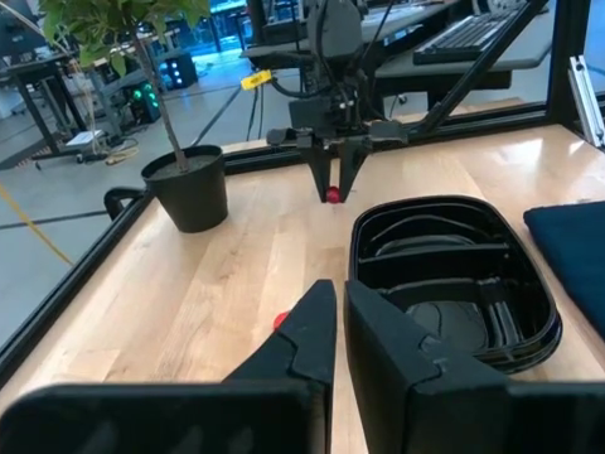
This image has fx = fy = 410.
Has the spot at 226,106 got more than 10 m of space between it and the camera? No
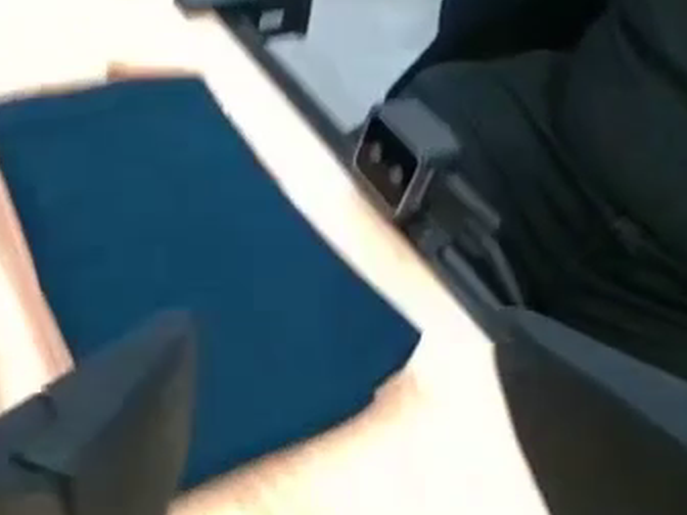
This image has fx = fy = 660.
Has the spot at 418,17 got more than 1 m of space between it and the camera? Yes
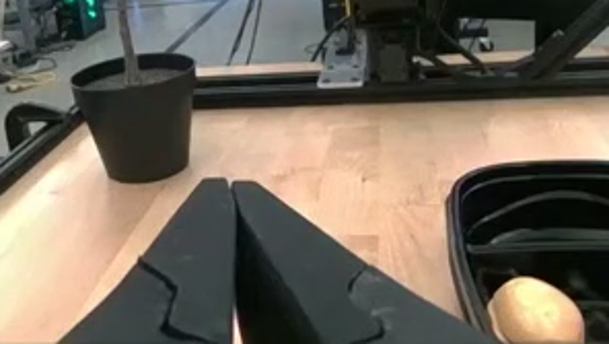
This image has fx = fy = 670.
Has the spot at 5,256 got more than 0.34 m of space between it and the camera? Yes
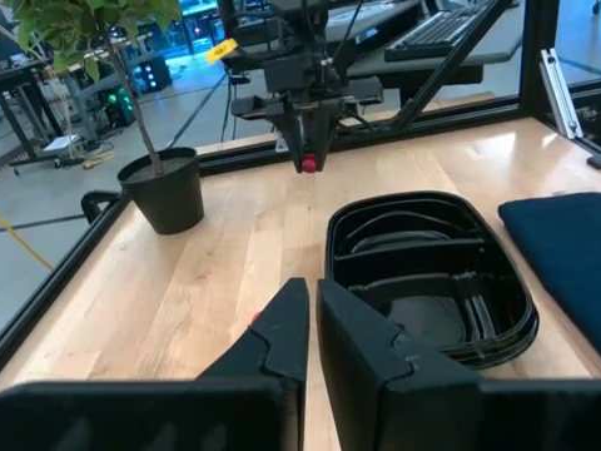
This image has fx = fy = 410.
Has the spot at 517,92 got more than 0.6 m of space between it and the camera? Yes
